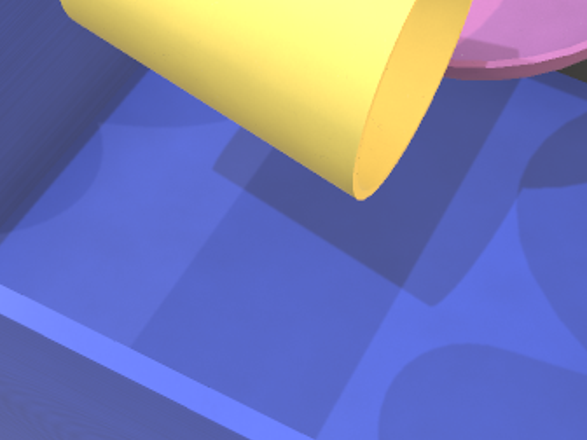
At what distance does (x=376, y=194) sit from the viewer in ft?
1.64

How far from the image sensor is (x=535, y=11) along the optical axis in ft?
1.43

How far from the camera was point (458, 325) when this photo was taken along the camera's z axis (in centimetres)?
46.0

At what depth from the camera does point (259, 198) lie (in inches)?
19.52

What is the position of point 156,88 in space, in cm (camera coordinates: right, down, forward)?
(-6.3, -6.1, 53.2)

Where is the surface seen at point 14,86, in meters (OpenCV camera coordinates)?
(-0.108, -0.052, 0.449)

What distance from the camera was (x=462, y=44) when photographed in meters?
0.43

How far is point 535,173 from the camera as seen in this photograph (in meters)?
0.51

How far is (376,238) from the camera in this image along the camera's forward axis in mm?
485

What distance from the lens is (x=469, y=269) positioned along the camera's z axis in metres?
0.48

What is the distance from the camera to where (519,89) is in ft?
1.76
